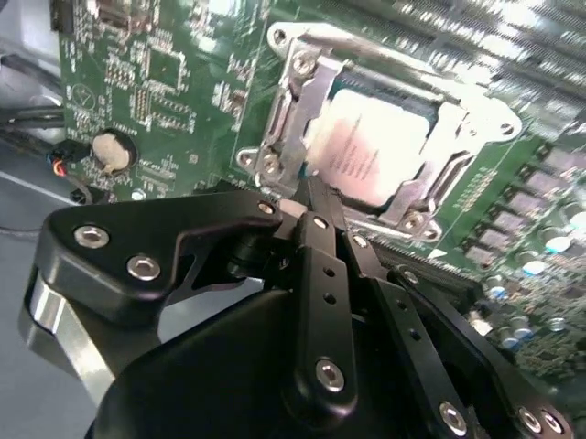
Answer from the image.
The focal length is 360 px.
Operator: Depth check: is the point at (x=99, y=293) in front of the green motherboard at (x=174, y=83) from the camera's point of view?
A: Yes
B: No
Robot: A: Yes
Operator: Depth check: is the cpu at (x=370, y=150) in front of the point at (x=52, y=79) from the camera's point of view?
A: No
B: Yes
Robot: B: Yes
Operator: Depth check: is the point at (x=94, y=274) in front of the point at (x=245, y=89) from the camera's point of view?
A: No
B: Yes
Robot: B: Yes
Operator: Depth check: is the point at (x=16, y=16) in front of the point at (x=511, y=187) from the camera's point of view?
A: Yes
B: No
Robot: B: No
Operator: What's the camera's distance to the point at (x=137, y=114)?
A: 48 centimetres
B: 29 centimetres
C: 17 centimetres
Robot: C: 17 centimetres
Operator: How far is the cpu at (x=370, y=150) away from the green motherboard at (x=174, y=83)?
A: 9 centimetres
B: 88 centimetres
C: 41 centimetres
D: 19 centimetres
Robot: A: 9 centimetres
